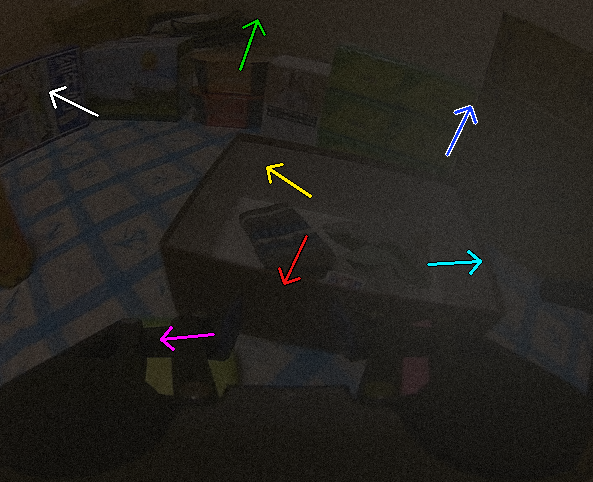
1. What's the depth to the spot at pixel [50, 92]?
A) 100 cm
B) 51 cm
B)
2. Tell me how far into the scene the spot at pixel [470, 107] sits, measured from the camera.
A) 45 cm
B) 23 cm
A)
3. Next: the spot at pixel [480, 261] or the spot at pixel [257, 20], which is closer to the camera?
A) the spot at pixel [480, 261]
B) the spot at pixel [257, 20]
A)
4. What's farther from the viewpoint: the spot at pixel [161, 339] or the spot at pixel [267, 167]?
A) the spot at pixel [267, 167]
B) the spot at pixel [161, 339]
A)
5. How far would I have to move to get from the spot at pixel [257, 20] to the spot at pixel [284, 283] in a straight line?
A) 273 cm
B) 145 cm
B)
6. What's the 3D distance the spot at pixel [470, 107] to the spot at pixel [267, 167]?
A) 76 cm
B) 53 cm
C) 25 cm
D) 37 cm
D)
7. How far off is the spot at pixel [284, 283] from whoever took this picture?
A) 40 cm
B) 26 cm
B)
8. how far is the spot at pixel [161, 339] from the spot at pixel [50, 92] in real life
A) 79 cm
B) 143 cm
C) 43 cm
A)
